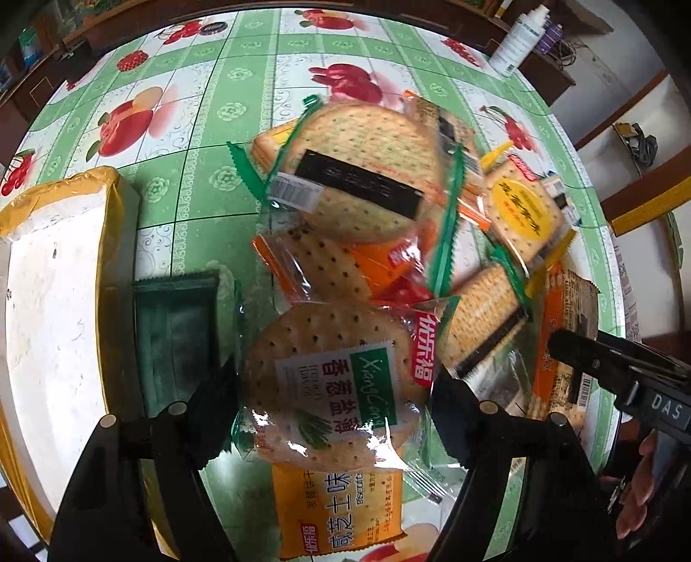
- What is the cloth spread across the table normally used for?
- It is used to cover and protect a table.
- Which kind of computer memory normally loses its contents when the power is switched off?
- RAM
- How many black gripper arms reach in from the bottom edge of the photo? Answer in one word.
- Two
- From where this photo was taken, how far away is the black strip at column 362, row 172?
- About 0.108 m.
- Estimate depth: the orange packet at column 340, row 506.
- About 0.099 m.
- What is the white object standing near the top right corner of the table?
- A white bottle
